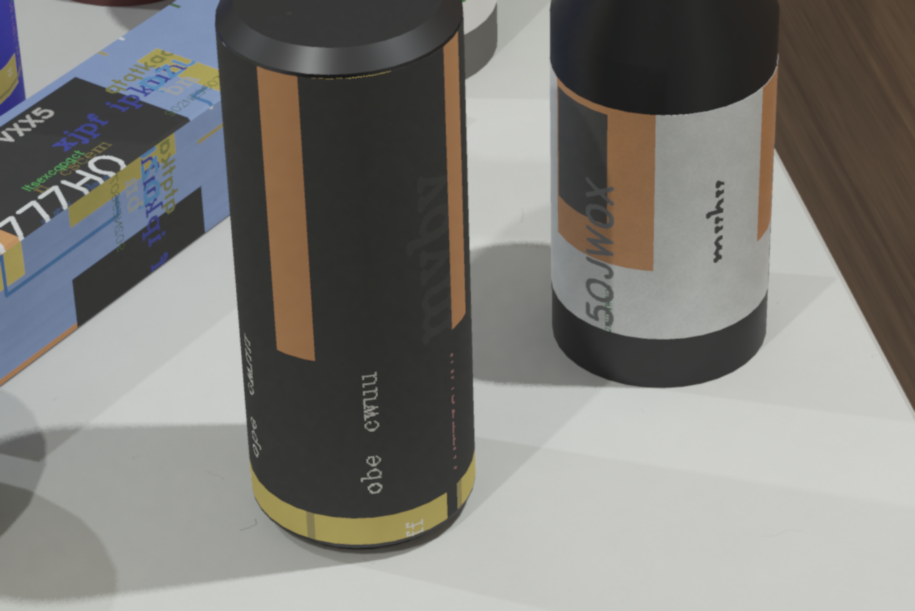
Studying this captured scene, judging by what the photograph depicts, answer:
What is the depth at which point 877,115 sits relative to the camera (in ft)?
4.557

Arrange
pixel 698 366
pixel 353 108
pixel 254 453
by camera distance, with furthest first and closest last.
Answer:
pixel 698 366
pixel 254 453
pixel 353 108

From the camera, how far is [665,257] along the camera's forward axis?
0.736 m

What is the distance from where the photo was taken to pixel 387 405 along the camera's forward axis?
68.2cm

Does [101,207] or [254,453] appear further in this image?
[101,207]

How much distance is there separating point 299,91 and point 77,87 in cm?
18.8

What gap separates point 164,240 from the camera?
80.4 cm

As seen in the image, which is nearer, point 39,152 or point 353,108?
point 353,108

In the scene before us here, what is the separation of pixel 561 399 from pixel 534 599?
0.249 feet

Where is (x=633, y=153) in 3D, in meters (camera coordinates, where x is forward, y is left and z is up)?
(0.720, -0.041, 0.036)

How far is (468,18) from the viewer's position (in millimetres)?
872

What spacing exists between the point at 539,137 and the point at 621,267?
12.3 cm

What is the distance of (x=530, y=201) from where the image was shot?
0.829 metres

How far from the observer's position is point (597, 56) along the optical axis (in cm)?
71.0

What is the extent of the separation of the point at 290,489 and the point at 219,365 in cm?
7.8

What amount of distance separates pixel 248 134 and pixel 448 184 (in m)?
0.045

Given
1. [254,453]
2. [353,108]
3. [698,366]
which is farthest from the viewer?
[698,366]

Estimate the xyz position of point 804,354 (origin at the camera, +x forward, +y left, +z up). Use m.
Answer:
(0.768, -0.087, -0.012)

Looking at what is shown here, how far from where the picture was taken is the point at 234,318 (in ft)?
2.582

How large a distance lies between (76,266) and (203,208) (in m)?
0.051

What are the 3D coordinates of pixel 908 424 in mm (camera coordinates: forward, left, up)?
(744, -109, -29)

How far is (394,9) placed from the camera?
2.117 feet

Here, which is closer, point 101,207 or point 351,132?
point 351,132
